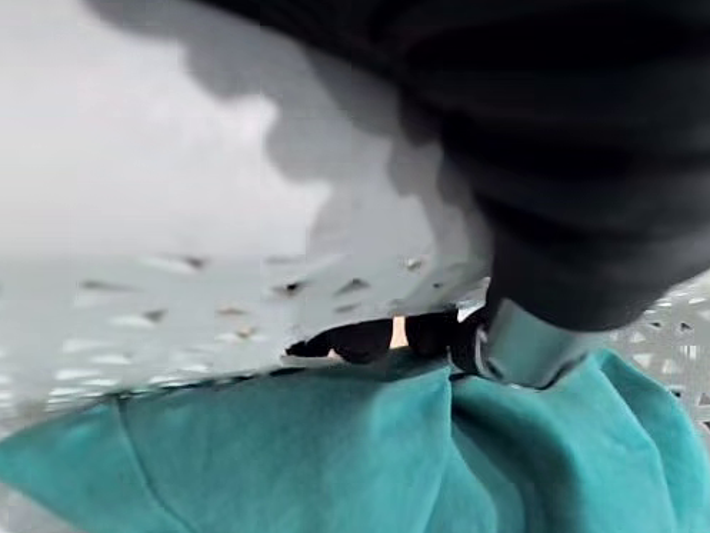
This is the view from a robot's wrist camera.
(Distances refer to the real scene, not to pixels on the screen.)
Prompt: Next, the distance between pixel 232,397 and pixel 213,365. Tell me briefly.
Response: About 1.7cm apart.

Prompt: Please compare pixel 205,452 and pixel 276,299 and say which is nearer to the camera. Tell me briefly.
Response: Pixel 276,299 is the nearer one.

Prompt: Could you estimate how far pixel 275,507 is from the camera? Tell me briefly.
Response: Somewhere near 9.7cm.

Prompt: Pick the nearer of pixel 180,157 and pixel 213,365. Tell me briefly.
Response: Should be pixel 180,157.

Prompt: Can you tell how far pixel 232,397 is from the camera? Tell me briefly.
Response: It's 11.3cm away.

